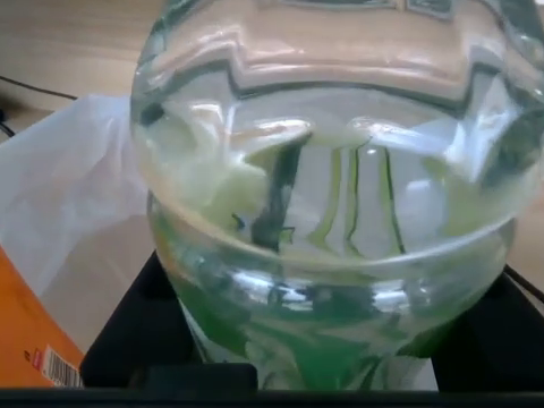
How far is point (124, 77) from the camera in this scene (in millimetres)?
431

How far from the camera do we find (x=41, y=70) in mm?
456

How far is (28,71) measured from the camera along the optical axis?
46.2 cm

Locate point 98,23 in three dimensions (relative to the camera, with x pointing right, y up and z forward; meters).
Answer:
(-0.184, 0.192, 0.396)

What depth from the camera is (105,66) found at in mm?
427

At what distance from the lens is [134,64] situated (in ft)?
1.36

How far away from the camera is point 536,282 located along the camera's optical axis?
9.33 inches

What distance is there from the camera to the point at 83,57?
0.43 meters

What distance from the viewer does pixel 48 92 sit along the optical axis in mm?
468

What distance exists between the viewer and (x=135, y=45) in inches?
15.73

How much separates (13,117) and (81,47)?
0.14 m

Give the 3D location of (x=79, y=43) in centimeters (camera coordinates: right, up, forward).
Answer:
(-21.5, 18.0, 42.0)

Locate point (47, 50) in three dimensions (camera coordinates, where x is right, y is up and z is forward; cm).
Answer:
(-26.2, 17.9, 43.8)
